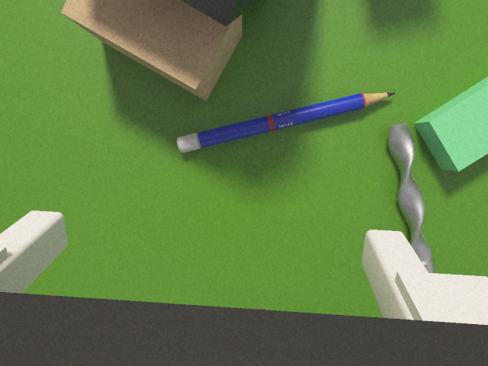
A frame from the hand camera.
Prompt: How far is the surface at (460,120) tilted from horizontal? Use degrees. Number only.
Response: 0

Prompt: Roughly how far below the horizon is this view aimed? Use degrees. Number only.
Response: 84

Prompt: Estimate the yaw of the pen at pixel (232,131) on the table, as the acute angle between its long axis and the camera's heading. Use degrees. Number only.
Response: 77

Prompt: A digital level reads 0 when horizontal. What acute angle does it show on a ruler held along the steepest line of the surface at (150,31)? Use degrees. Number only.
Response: 0

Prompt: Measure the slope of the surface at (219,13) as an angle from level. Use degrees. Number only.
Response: 32

